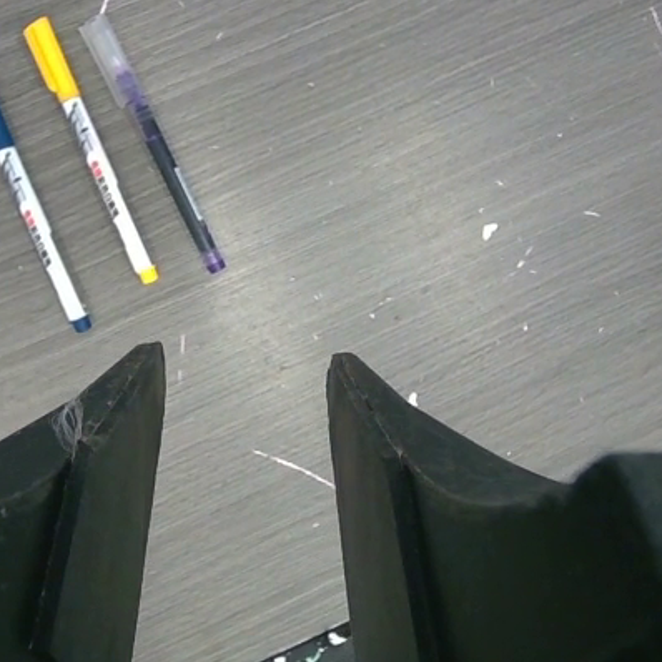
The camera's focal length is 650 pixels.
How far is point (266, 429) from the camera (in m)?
0.369
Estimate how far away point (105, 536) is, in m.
0.093
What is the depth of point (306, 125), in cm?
34.8
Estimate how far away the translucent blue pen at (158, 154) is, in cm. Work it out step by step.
Actual span ≈ 14.0 cm
Edge pixels: (91, 20), (217, 272)
Apparent span = √((217 - 91)² + (272 - 20)²) = 282 px
Distance = focal length · actual span / apparent span = 650 · 14.0 / 282 = 32.3 cm
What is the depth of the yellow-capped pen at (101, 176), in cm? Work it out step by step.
Actual span ≈ 13.8 cm
Edge pixels: (34, 22), (148, 283)
Apparent span = √((148 - 34)² + (283 - 22)²) = 285 px
Distance = focal length · actual span / apparent span = 650 · 13.8 / 285 = 31.5 cm
